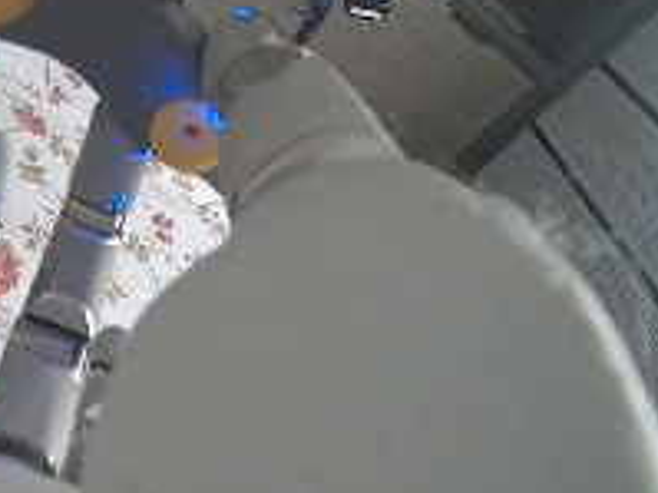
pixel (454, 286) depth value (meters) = 0.068
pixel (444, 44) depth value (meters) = 2.162
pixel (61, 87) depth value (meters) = 1.024
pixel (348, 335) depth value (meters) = 0.064
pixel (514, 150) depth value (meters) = 2.312
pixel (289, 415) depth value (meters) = 0.060
